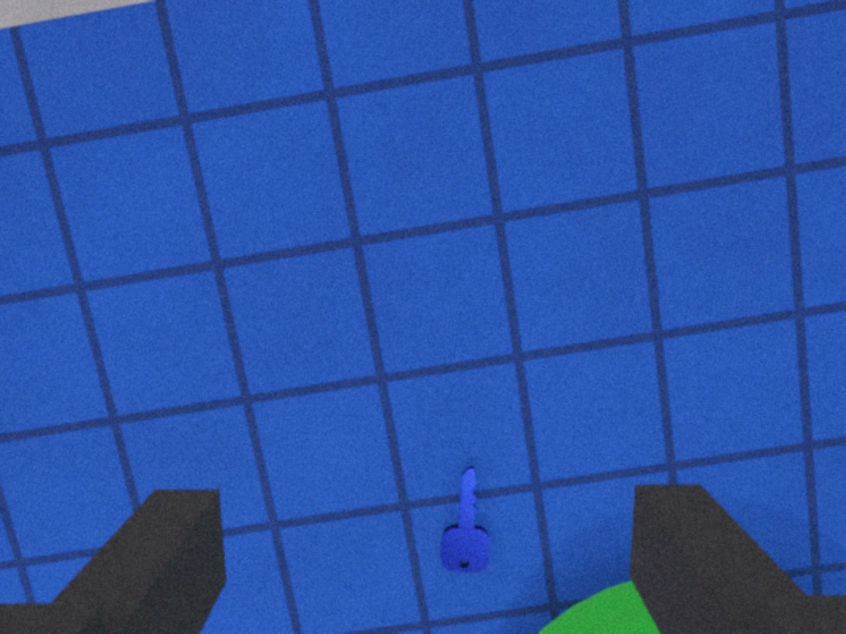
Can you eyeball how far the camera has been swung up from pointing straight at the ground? 10°
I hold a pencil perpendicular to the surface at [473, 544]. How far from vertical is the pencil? 0°
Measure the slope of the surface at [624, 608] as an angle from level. 14°
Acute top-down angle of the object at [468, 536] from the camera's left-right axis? 86°
